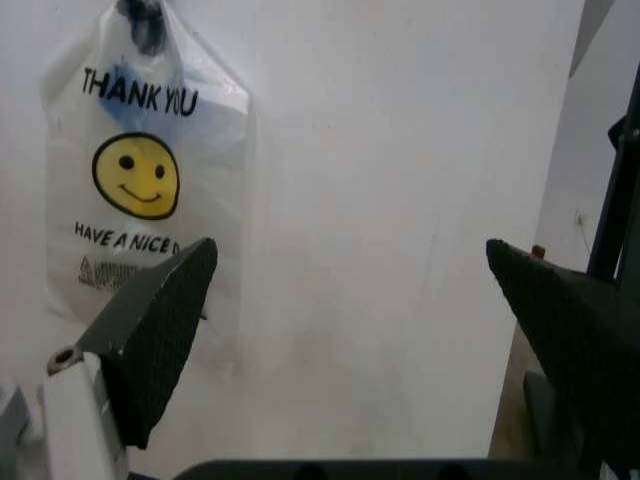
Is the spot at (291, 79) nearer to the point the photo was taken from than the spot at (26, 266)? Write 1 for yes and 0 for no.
1
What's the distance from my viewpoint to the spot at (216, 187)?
40.0 cm
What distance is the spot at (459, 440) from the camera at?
45.1 cm
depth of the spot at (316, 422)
46.7 cm
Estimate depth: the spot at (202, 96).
38.0 cm
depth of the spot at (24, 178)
45.5 cm
